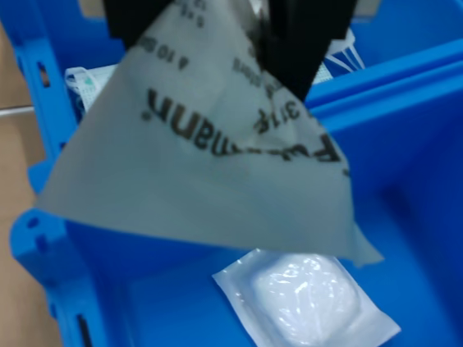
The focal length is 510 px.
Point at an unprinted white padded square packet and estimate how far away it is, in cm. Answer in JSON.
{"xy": [307, 303], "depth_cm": 27.6}
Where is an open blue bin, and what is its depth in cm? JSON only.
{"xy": [43, 240], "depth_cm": 20.3}
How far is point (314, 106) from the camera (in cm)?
22.7
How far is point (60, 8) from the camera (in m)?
0.323
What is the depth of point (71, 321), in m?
0.233
